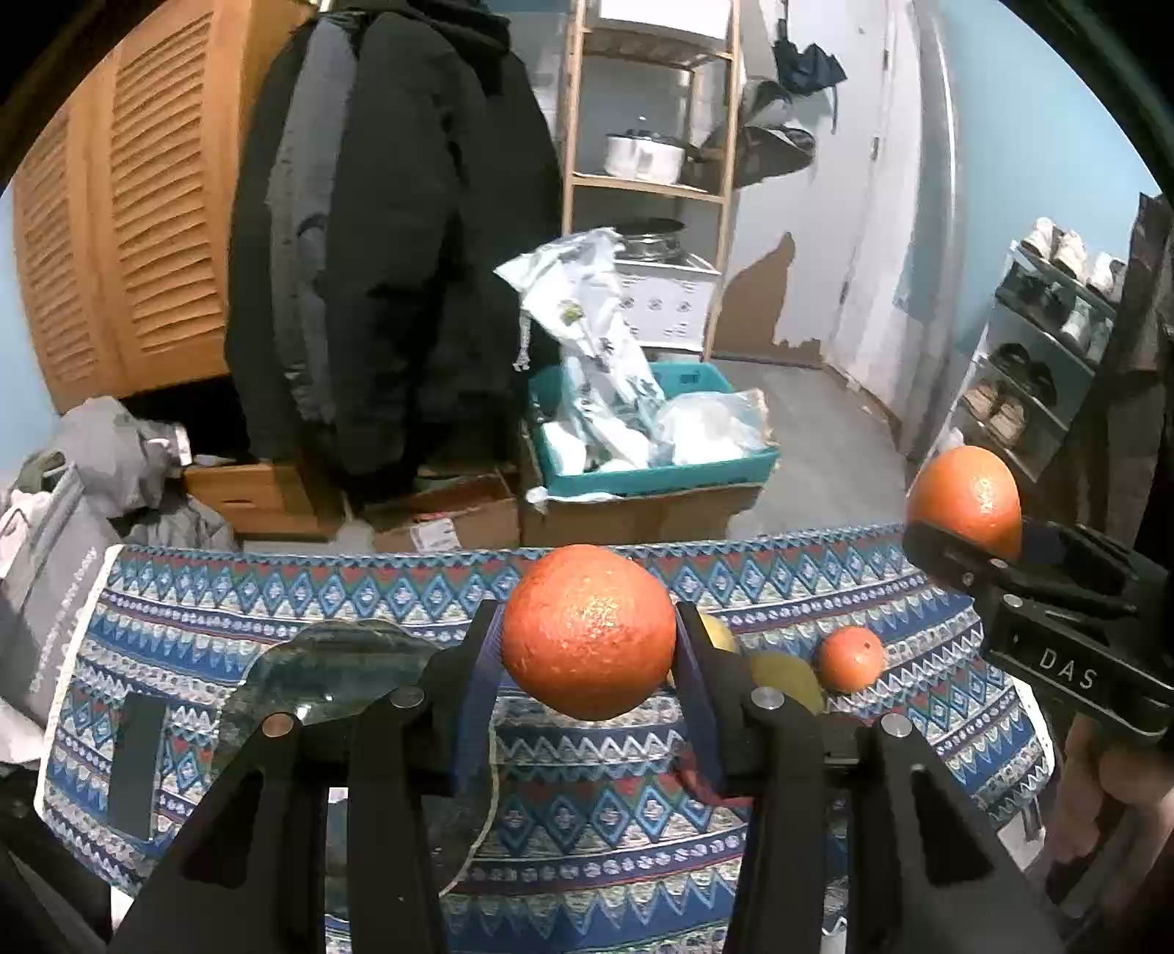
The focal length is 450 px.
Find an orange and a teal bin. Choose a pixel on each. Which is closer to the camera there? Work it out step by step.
Orange: at (588, 624), depth ≈ 9.6 cm
Teal bin: at (679, 379), depth ≈ 81.3 cm
Depths: 9.6 < 81.3
Closer to the camera: orange
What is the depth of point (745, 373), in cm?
167.7
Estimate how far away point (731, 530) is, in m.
1.028
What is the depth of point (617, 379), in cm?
60.8
